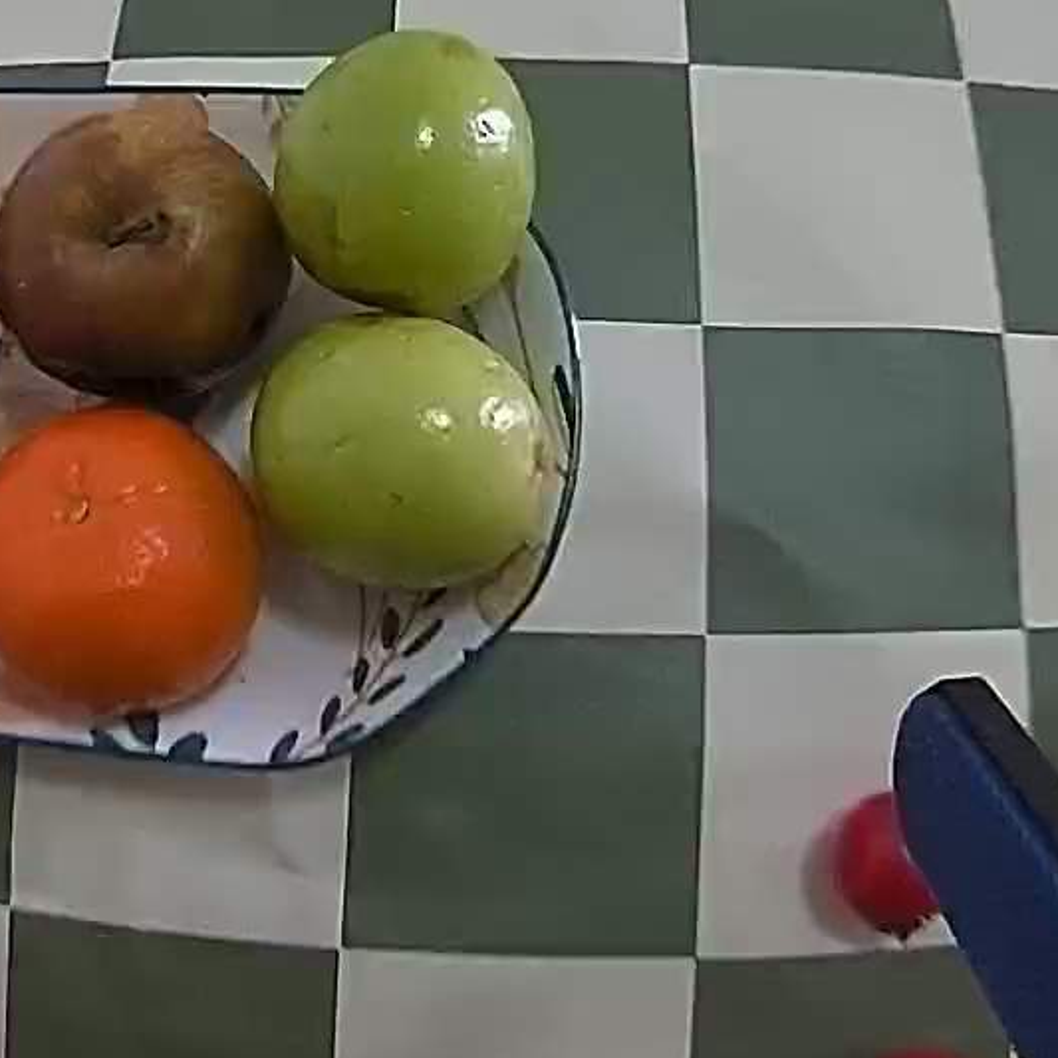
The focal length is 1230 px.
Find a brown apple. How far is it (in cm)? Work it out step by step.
Pixel: (135, 253)
Edges: (67, 122), (201, 390)
Span in the image = √((201 − 67)² + (390 − 122)²) = 300 px
True span ≈ 6.4 cm
Distance = focal length × true span / span in the image = 1230 × 6.4 / 300 = 26.2 cm
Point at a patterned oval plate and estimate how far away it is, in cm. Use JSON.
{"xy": [149, 729], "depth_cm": 24.5}
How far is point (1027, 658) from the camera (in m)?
0.261
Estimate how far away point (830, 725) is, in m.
0.260
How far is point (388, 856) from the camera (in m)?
0.257
